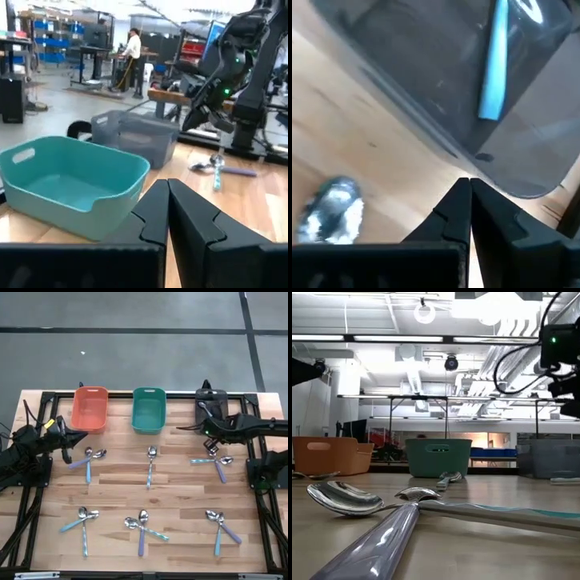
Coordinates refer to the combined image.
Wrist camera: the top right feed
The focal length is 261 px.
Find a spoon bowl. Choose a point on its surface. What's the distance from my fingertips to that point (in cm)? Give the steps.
Where the fingertips would meet: at (473, 188), depth ≈ 10.9 cm
Spoon bowl: at (333, 211), depth ≈ 15.8 cm
Forward = object depth − fingertip depth = 15.8 − 10.9 = 4.9 cm
Right of the fingertips ≈ -8.1 cm
Down from the fingertips ≈ 2.2 cm
Straight-line distance = √(forward² + right² + down²) = √(4.9² + (-8.1)² + 2.2²) = 9.7 cm
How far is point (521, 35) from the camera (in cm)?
20.6
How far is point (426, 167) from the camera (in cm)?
18.5
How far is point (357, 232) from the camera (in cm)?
16.4
